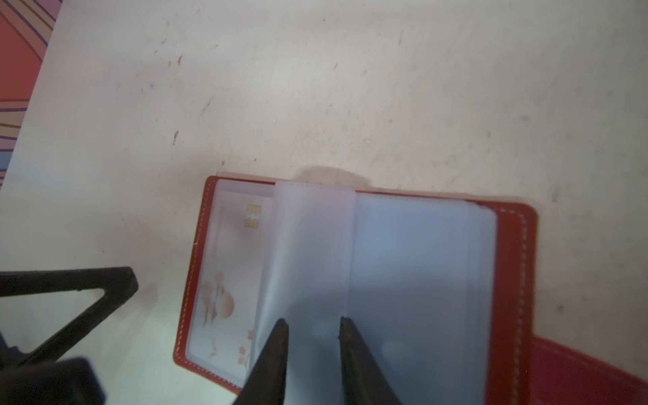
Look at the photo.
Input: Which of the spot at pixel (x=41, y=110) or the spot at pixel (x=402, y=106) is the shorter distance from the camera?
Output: Going with the spot at pixel (x=402, y=106).
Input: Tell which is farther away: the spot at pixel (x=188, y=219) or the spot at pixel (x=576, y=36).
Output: The spot at pixel (x=188, y=219), it's more distant.
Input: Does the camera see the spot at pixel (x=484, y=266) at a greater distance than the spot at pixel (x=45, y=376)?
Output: Yes
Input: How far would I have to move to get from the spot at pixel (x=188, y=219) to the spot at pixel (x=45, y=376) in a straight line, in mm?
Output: roughly 108 millimetres
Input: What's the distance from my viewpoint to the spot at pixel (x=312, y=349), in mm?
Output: Depth: 99 millimetres.
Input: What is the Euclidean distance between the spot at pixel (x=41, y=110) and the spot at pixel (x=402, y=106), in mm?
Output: ~436 millimetres
